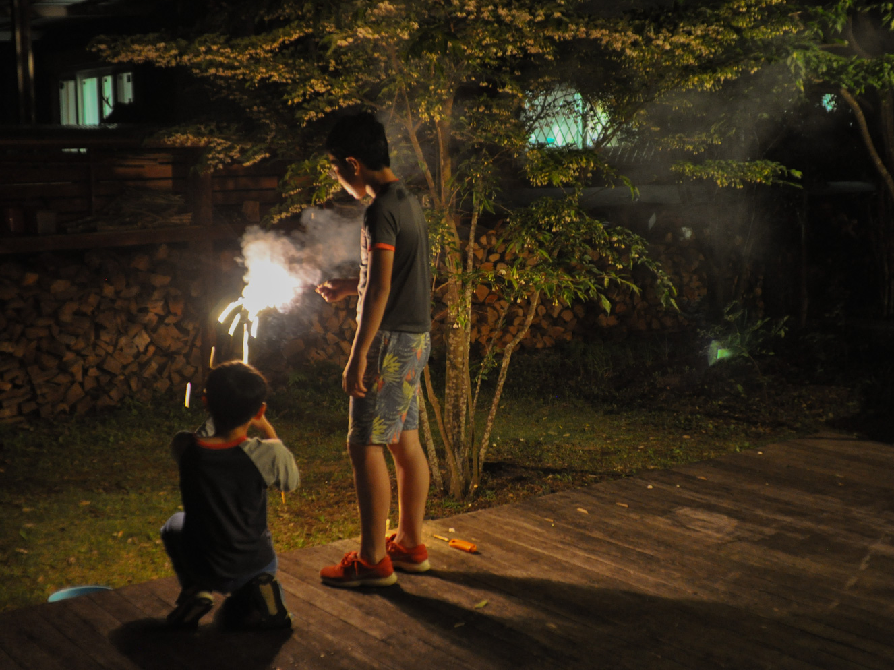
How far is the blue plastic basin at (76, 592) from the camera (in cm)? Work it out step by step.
Edge pixels: (47, 600), (110, 587)
Real size ≈ 25.9 cm
Apparent size = sqrt((110 - 47)^2 + (600 - 587)^2) = 64 px
Focal length ≈ 880 px
Distance from the camera = focal length * real size / apparent size = 880 * 25.9 / 64 = 356.1 cm
